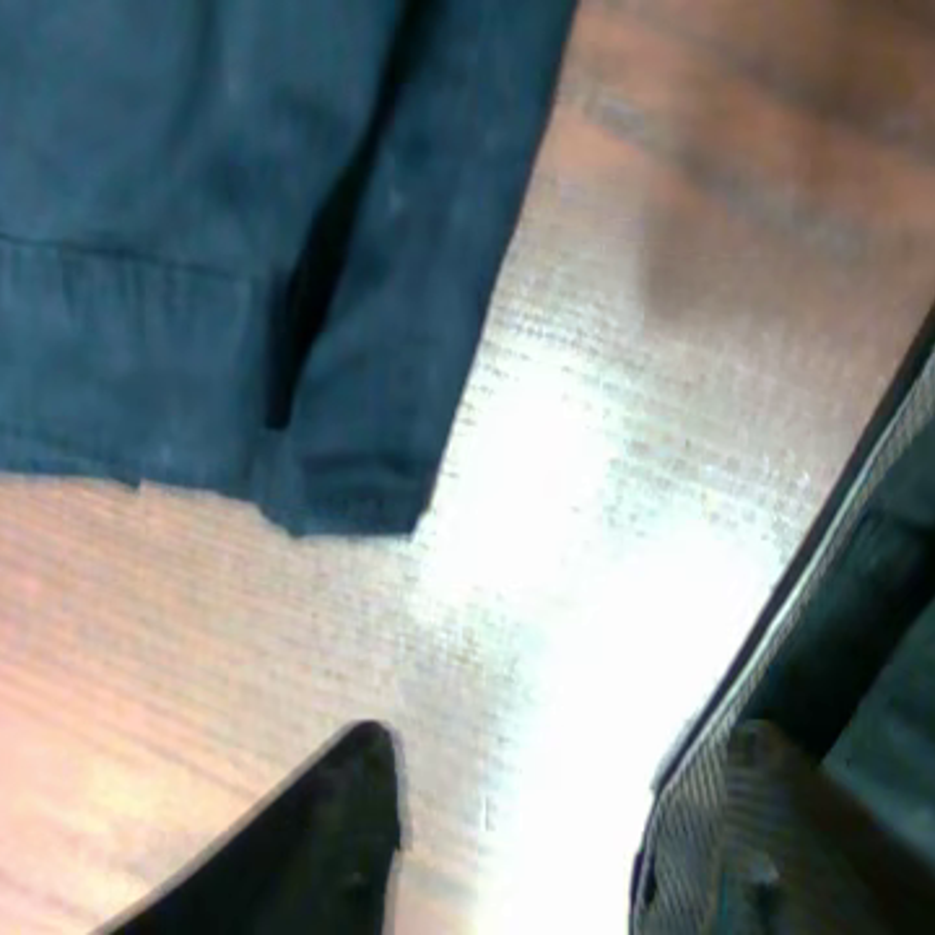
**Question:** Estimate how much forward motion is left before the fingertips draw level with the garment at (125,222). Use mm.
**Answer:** 63 millimeters

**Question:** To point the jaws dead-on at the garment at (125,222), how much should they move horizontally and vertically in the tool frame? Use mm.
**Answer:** left: 68 millimeters and up: 49 millimeters

